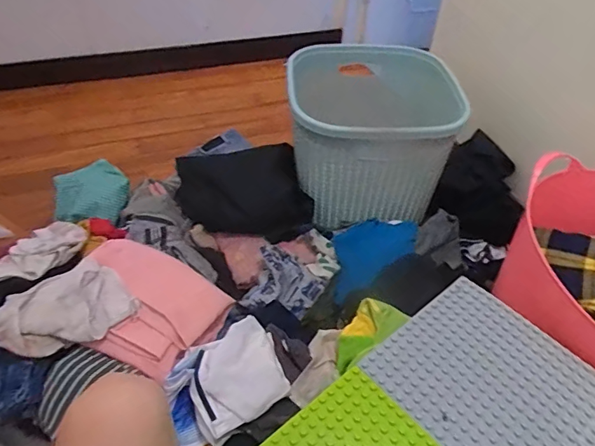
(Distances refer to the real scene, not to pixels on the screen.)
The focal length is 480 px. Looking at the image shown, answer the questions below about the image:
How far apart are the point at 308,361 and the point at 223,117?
1102mm

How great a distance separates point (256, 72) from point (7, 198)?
99.2cm

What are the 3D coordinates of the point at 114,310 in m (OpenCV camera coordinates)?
(-0.334, 0.160, 0.867)

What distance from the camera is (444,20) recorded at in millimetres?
1355

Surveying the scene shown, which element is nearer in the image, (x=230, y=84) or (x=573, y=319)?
(x=573, y=319)

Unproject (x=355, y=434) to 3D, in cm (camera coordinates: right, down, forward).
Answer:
(7.2, 26.6, 59.8)

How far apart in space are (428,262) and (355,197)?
0.229 metres

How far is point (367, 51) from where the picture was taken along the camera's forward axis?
51.00 inches

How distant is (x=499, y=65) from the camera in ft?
3.902

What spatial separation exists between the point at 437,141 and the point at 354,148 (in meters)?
0.183

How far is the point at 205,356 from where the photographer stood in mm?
835

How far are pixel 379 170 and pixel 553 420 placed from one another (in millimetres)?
612

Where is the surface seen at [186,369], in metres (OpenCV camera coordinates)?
(-0.189, 0.250, 0.812)

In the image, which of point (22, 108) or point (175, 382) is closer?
point (175, 382)

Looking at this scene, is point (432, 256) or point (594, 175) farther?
point (432, 256)

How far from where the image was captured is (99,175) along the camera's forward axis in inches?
49.21

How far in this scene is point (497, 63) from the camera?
1.192 meters

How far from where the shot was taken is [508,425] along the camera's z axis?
2.018 feet

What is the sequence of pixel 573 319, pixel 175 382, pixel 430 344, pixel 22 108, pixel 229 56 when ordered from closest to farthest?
1. pixel 430 344
2. pixel 175 382
3. pixel 573 319
4. pixel 22 108
5. pixel 229 56

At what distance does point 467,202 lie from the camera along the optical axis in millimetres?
1285

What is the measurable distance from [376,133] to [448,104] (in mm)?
547

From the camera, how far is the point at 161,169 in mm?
1444

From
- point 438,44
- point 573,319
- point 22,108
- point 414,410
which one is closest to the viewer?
point 414,410
